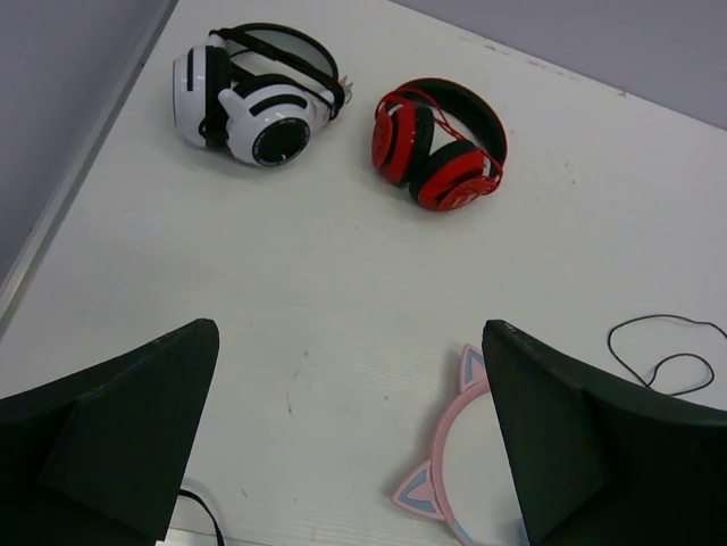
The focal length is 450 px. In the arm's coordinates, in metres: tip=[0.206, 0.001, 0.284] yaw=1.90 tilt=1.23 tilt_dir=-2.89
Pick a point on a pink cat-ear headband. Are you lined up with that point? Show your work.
Pink cat-ear headband: pixel (420, 495)
Going straight down, the gripper lands at: (290, 396)
Offset right in the picture ≈ 0.128 m
Offset up in the picture ≈ -0.090 m
Picture right, in the arm's axes = (cos(yaw), sin(yaw)) = (cos(1.90), sin(1.90)) = (-0.323, 0.946)
Picture up, in the arm's axes = (-sin(yaw), cos(yaw)) = (-0.946, -0.323)
Move = offset right · picture right + offset up · picture up = 0.128 · (-0.323, 0.946) + (-0.090) · (-0.946, -0.323) = (0.044, 0.150) m
New position = tip + move = (0.206, 0.001) + (0.044, 0.150) = (0.250, 0.151) m
Length of the move = √(0.044² + 0.150²) = 0.156 m
Lined up (within 0.02 m)? 0.156 ≥ 0.02, so no
